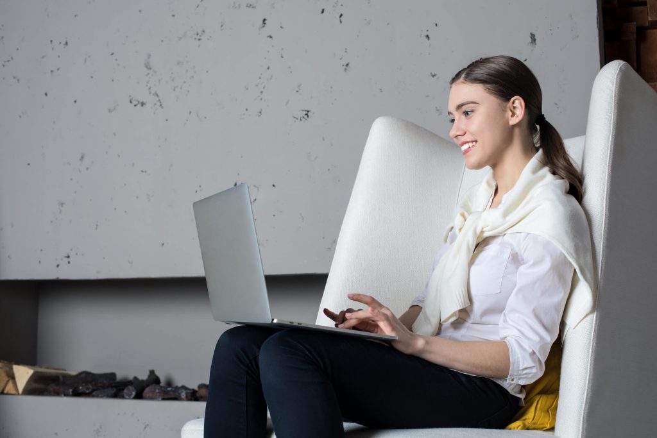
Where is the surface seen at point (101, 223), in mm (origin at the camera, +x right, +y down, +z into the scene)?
(-894, 18, 2646)

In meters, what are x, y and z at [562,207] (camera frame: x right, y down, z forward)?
(0.39, -0.02, 1.13)

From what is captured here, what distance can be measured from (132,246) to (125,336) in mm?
563

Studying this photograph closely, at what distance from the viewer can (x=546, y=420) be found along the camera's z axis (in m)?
1.16

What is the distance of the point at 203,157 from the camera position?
2527 mm

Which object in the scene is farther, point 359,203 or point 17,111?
point 17,111

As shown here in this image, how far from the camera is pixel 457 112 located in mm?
1407

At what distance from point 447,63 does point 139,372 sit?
71.7 inches

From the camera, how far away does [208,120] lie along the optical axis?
2531 mm

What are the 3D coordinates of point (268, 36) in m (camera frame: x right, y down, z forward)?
(-0.22, -0.68, 2.48)

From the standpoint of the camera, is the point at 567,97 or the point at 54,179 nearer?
the point at 567,97

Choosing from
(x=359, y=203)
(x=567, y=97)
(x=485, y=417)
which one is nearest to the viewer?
(x=485, y=417)

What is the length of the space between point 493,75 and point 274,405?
30.9 inches

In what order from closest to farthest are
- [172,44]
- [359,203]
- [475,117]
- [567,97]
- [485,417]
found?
[485,417] → [475,117] → [359,203] → [567,97] → [172,44]

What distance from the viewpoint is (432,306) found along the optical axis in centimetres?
133

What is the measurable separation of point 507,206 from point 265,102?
4.57ft

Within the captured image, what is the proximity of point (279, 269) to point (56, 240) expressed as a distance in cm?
97

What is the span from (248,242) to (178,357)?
1.92m

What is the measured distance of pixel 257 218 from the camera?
2.44m

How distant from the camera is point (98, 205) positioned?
266 cm

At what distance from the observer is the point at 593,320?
42.1 inches

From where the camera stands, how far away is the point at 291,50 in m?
2.44

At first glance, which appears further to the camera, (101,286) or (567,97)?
(101,286)
